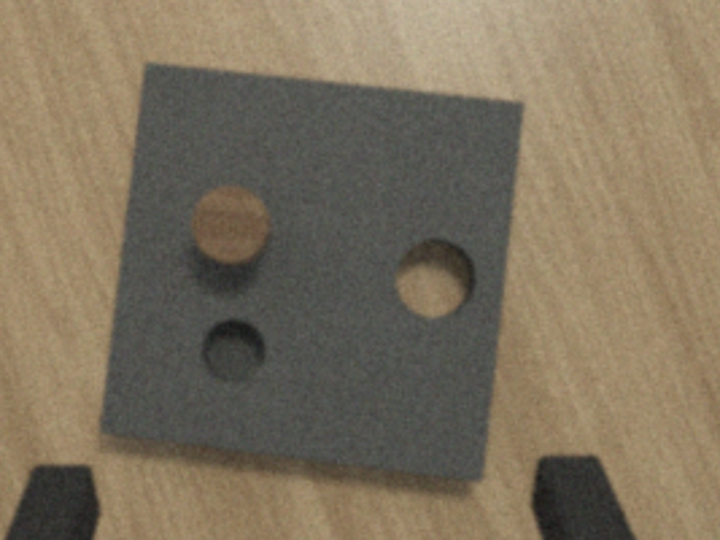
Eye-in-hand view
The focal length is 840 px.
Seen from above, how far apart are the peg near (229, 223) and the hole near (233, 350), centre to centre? 3.4 centimeters
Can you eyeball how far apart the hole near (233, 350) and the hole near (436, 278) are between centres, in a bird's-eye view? 6.0 centimeters
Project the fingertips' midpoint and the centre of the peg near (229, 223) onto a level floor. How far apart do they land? 5.6 centimeters
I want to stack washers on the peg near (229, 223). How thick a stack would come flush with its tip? 1.5 centimeters
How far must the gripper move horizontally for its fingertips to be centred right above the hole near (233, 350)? 2.9 centimeters
